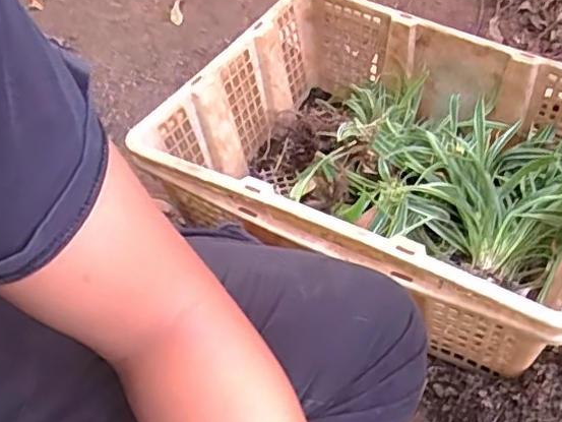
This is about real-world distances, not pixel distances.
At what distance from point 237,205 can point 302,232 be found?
6.9 cm

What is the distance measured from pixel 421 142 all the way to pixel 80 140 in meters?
0.48

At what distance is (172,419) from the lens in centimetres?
33.6

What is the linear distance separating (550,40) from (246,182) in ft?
2.12

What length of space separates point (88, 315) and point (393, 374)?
0.22 metres

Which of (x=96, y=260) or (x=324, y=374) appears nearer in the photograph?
(x=96, y=260)

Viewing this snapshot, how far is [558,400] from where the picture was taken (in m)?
0.53

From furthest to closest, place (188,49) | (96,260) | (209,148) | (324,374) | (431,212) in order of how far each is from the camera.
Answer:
1. (188,49)
2. (209,148)
3. (431,212)
4. (324,374)
5. (96,260)

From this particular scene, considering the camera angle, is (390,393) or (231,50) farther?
(231,50)

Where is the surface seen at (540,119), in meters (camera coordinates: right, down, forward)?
(0.328, -0.117, 0.701)

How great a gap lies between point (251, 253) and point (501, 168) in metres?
0.38

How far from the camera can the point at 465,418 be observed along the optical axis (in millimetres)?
566

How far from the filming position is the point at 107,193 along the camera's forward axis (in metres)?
0.31

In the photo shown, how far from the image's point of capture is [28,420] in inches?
15.50

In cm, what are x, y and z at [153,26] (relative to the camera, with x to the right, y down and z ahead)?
(-20.6, -30.8, 104.0)

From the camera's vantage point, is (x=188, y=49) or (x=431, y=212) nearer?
(x=431, y=212)

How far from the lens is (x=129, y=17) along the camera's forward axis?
3.518 feet

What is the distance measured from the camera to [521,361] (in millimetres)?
536

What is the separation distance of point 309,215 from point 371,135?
8.11 inches

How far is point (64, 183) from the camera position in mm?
285

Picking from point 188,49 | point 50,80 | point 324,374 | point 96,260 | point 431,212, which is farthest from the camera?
point 188,49

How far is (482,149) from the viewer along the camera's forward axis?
2.264ft

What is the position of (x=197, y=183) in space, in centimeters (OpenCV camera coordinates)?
(-7.8, -2.6, 59.3)
